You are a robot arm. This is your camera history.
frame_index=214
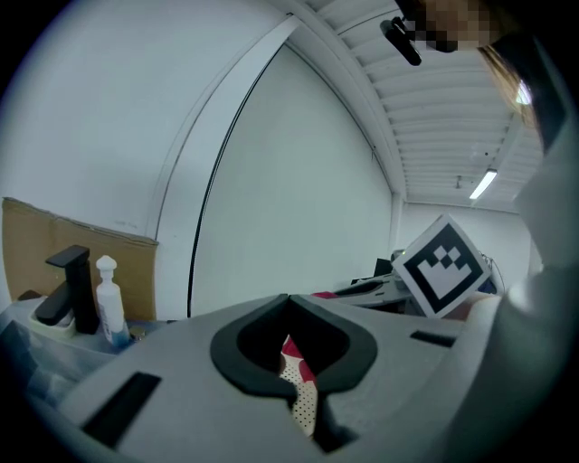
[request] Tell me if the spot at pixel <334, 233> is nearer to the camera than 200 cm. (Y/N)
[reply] Y.
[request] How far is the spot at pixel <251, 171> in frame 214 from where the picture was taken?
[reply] ~60.8 cm.
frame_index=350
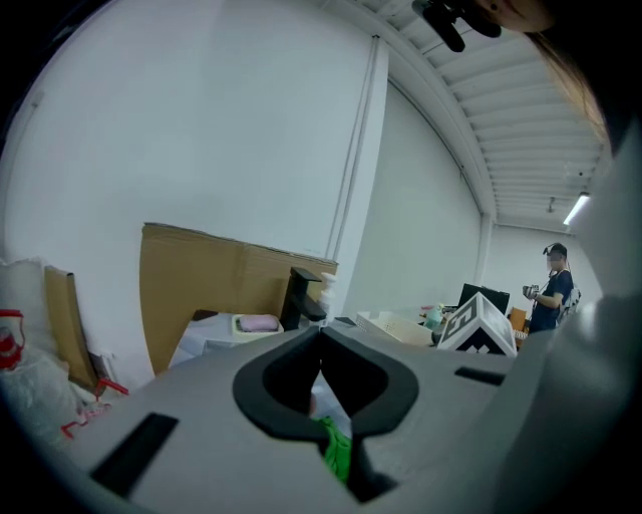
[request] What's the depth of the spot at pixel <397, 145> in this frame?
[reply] ~89.5 cm.
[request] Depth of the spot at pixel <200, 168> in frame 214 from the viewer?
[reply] ~30.3 cm.
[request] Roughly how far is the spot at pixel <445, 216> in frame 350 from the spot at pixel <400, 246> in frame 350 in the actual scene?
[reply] ~94.7 cm.
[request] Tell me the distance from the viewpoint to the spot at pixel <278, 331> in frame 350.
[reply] ~33.8 cm.
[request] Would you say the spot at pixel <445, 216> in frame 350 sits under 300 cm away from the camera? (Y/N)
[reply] Y.
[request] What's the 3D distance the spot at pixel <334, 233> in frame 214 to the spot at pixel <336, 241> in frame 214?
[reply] ~10.0 cm.
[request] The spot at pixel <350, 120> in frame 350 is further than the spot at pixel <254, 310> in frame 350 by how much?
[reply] ~9.3 cm.
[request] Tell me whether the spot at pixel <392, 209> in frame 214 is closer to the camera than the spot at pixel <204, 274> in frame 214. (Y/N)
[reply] N.
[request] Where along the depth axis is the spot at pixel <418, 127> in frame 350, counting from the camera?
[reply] ~101.1 cm.
